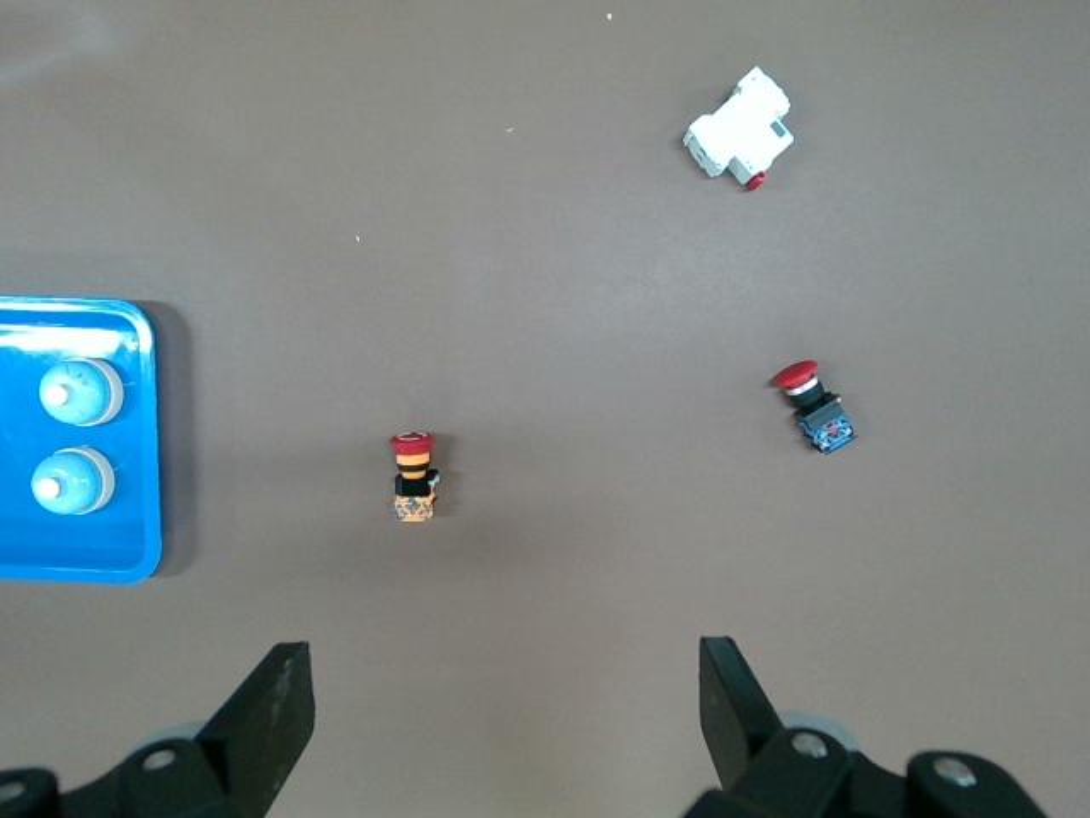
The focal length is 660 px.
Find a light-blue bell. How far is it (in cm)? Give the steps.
Position in the image: (80, 391)
Edges: (81, 360), (81, 425)
Size in the image = 425 - 360 = 65 px
Real size ~ 5.8 cm
Depth = focal length * real size / size in the image = 660 * 5.8 / 65 = 58.9 cm
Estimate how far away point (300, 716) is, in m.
0.14
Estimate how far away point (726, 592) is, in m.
0.62
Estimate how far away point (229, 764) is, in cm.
11.2
